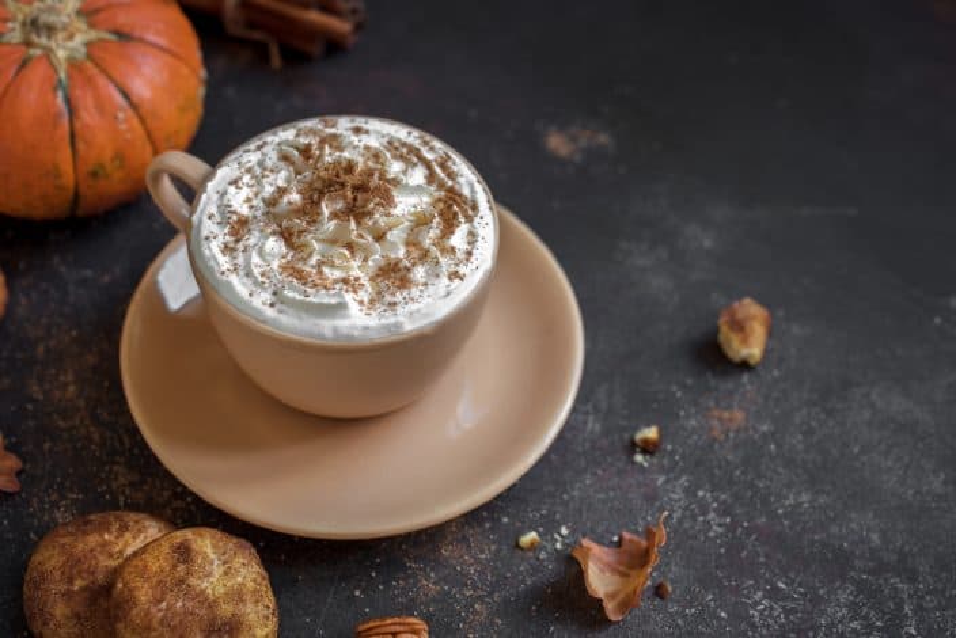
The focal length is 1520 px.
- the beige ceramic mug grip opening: 9.5 centimeters
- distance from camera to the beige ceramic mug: 47.4 centimeters
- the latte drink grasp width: 9.8 centimeters
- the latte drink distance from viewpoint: 48.8 centimeters
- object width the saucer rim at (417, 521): 14.7 centimeters
